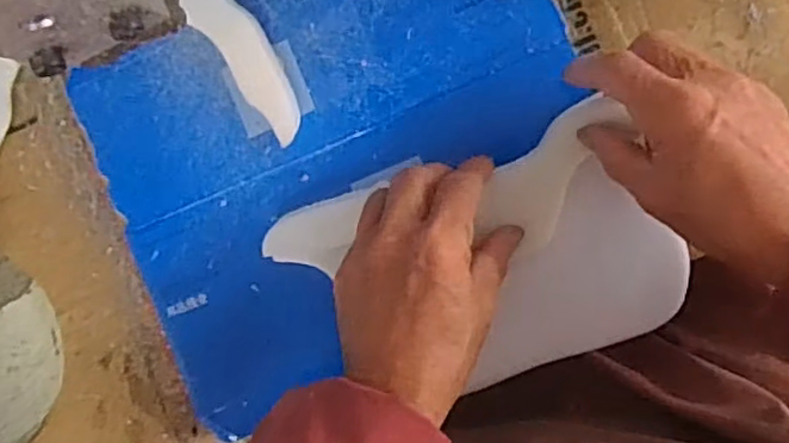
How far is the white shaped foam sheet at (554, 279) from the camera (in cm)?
42.0
